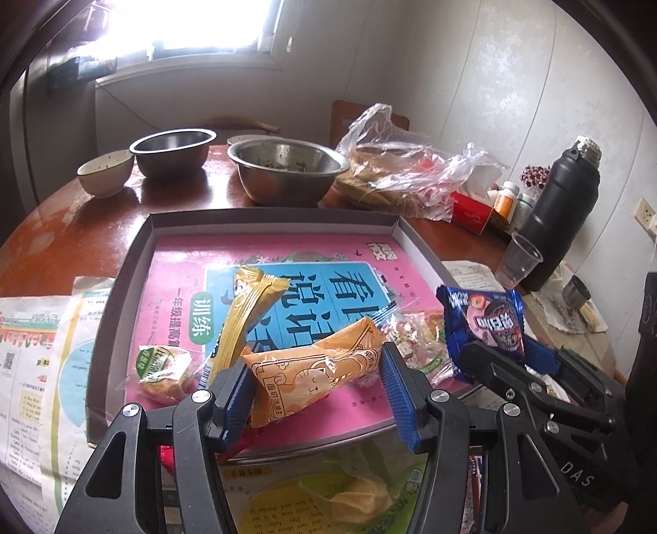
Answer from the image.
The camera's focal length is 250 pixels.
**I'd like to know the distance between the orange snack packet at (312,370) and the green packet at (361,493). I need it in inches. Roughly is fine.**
3 inches.

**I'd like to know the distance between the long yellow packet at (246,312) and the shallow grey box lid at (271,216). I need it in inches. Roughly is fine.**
6 inches.

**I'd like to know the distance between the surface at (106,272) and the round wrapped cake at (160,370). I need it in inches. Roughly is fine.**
7 inches.

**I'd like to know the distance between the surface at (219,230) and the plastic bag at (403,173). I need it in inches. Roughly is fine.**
10 inches.

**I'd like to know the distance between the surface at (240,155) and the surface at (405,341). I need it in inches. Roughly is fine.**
13 inches.

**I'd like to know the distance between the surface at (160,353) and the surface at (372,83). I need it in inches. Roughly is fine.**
59 inches.

